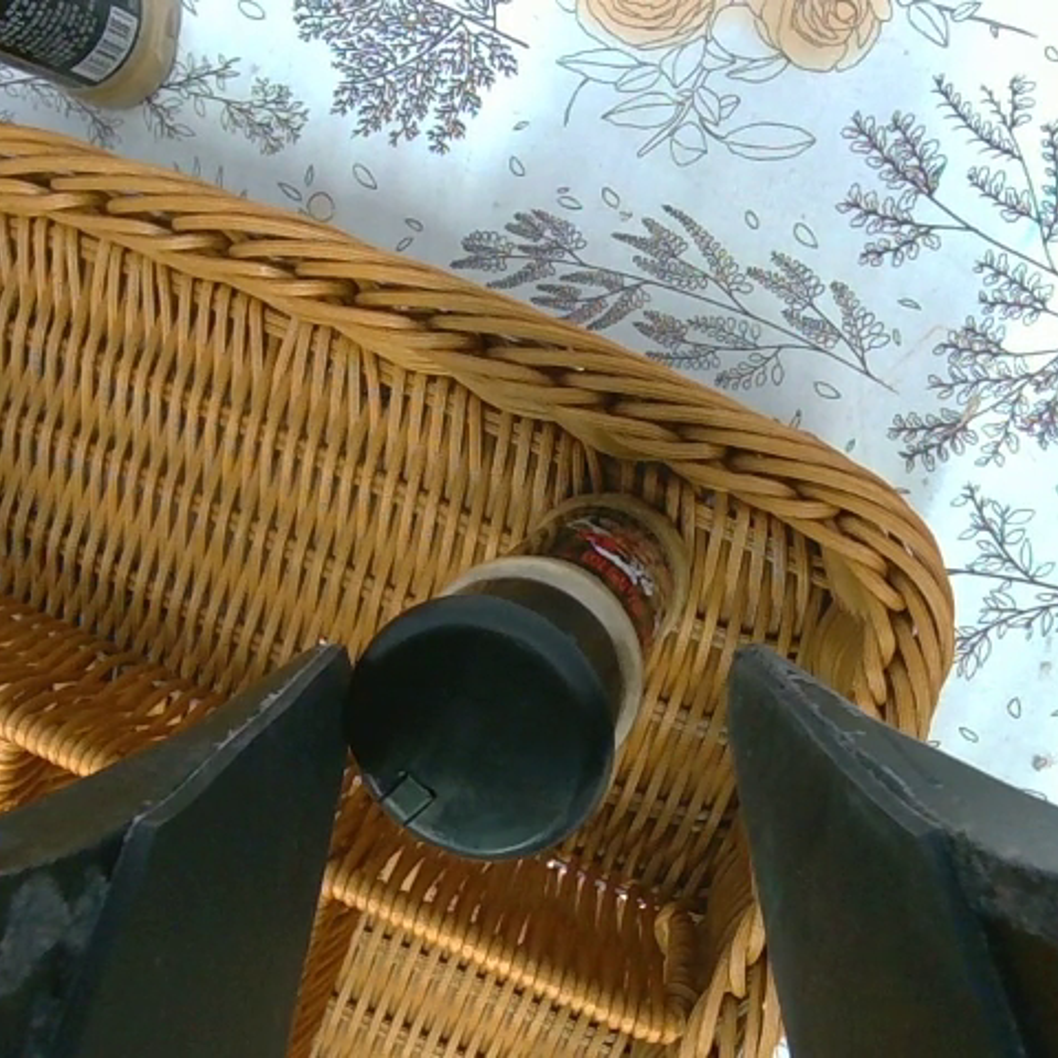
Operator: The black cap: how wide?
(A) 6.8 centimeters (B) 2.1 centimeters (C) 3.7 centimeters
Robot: (C)
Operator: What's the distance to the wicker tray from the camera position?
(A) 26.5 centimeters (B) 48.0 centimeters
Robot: (A)
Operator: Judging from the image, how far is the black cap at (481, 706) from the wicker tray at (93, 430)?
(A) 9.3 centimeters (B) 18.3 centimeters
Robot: (B)
